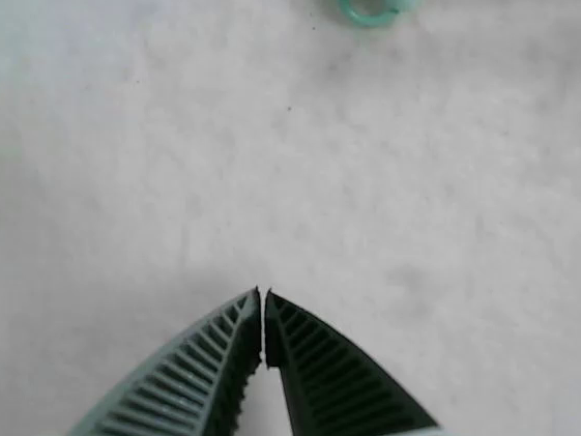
Query: Roughly how far is the point at <57, 37> from the point at <575, 164> in the actual scene?
Result: Roughly 23.4 cm.
Query: Roughly how far is the point at <501, 60> from the point at <161, 201> in the actual scene?
Result: Roughly 15.6 cm.
Query: Roughly how far is the point at <533, 298> from the point at <4, 431> in the actual scene?
Result: Roughly 21.7 cm.
Query: Determine whether the point at <57, 37> is located at a distance greater than 13 cm from the camera. Yes or no?
Result: Yes.
Query: Tell me how far into the scene the point at <575, 164> sits, measured from the camera.
Result: Roughly 18.9 cm.
Query: depth of the point at <4, 431>
Result: Roughly 18.9 cm.
